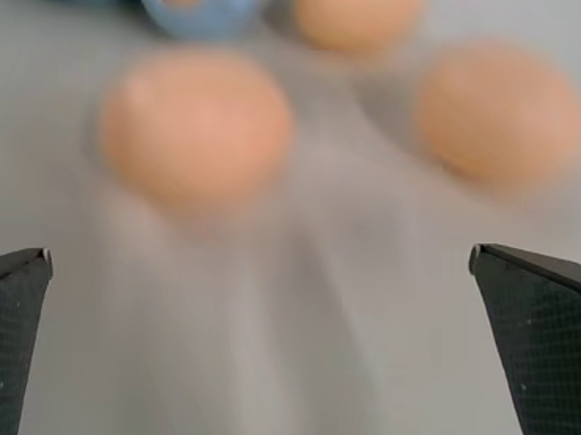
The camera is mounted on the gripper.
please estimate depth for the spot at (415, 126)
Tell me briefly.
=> I'd estimate 0.223 metres.
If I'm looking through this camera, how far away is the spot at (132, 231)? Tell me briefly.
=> I'd estimate 0.167 metres.
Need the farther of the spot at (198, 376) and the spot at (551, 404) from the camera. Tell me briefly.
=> The spot at (198, 376), by depth.
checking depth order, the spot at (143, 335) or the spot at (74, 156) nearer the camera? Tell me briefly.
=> It's the spot at (143, 335).
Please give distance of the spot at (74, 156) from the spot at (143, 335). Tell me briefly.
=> I get 0.065 metres.
